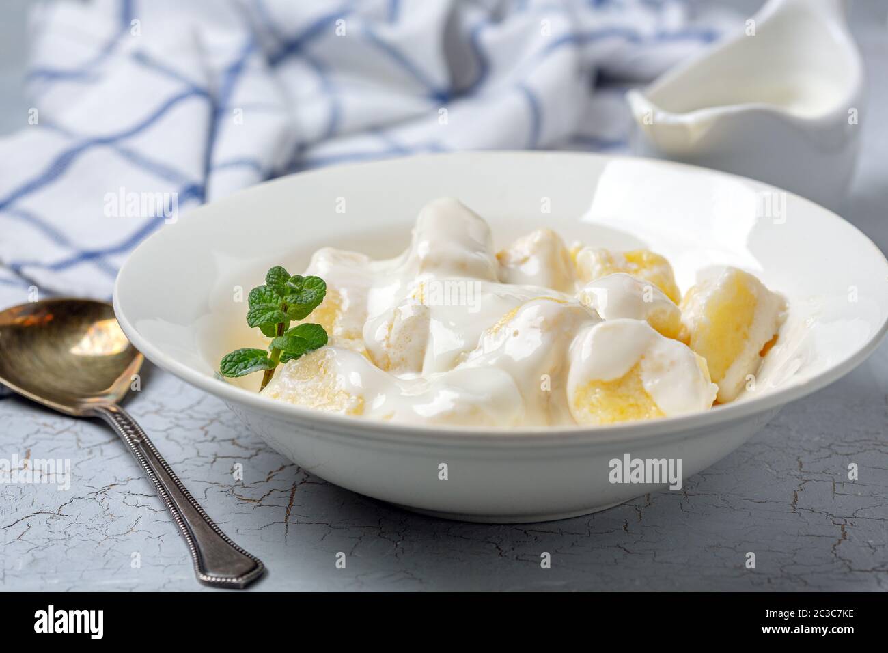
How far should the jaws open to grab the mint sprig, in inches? 1.0 in
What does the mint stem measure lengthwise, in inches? 1.0 in
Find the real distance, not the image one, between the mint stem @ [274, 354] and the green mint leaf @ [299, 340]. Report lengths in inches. 0.4 in
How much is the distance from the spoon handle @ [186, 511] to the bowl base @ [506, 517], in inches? 3.5 in
